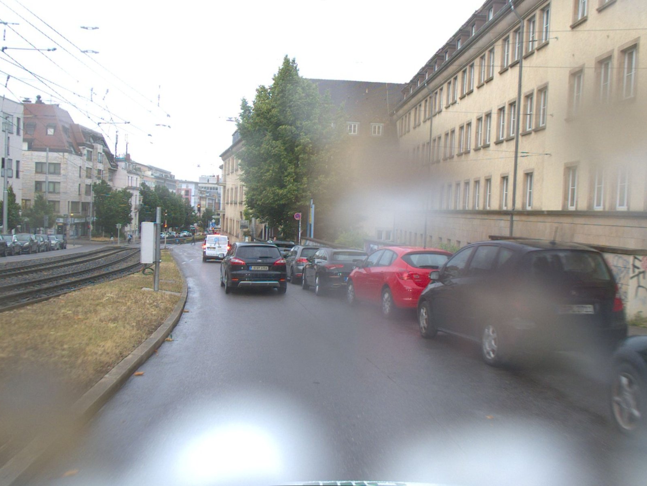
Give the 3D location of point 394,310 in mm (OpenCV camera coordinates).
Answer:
(1431, 1306, 13274)

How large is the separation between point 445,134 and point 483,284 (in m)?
44.2

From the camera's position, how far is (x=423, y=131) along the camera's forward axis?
196 ft

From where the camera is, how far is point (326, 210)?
46.4 m

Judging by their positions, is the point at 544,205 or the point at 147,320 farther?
the point at 544,205

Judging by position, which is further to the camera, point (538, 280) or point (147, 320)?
point (147, 320)

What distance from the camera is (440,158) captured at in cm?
5244

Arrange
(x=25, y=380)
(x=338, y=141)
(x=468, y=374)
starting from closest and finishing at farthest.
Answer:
(x=25, y=380) < (x=468, y=374) < (x=338, y=141)

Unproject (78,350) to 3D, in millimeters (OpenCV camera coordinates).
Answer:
(-2921, 1215, 7776)

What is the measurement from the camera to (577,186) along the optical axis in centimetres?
2787

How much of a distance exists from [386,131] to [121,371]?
227 ft

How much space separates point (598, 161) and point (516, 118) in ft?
32.7

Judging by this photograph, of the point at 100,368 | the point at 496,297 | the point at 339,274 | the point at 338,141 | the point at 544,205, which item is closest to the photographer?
the point at 100,368

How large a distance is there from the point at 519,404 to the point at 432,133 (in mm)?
50989

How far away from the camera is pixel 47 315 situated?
10734mm

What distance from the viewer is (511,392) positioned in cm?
722

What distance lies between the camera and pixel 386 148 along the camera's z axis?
72574 mm

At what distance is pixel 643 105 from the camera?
22.7 m

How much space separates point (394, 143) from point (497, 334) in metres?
65.7

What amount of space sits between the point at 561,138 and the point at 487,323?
904 inches

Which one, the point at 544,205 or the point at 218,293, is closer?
the point at 218,293

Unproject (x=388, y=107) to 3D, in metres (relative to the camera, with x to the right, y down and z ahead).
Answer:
(7.57, -15.10, 76.21)

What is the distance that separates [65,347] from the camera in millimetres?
7831
